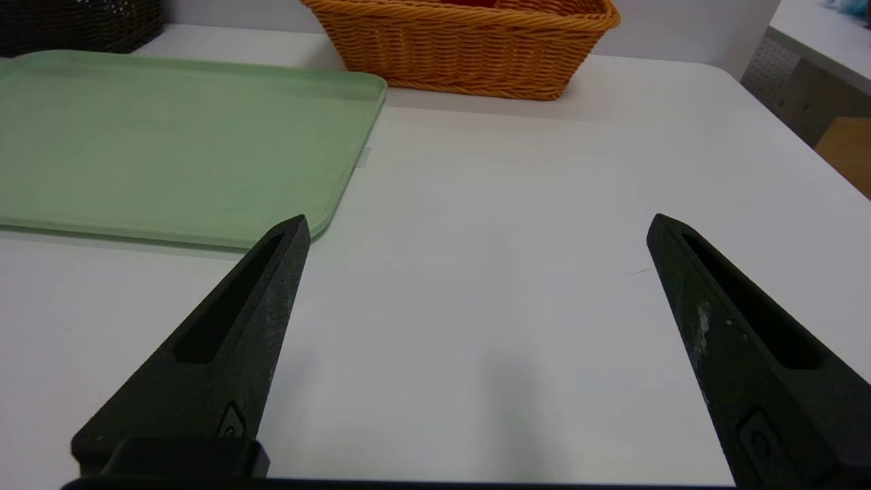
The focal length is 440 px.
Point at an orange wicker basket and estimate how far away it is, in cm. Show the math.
Location: (506, 50)
Endpoints: (337, 50), (590, 50)
Size in the image = 590 - 337 = 253 px
True size ~ 24.3 cm
Depth = focal length * true size / size in the image = 440 * 24.3 / 253 = 42.3 cm
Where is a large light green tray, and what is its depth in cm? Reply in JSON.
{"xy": [177, 150], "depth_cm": 34.8}
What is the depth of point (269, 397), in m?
0.200
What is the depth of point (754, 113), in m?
0.454
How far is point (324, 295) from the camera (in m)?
0.247
